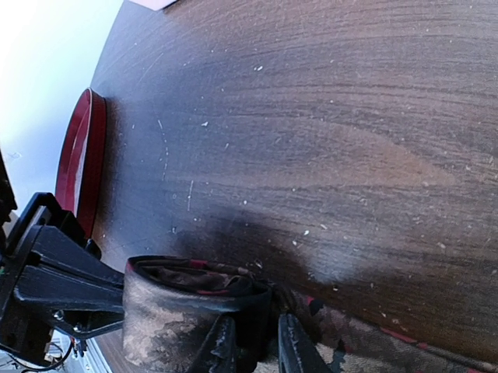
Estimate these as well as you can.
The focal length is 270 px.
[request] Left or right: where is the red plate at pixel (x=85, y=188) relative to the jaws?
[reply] Left
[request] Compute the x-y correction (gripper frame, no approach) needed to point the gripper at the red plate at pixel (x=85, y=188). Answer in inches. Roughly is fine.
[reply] Left by 8 inches, down by 1 inch
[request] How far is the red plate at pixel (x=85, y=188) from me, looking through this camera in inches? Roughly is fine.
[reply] 11 inches
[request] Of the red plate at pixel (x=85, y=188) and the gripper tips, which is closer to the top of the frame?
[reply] The red plate at pixel (x=85, y=188)
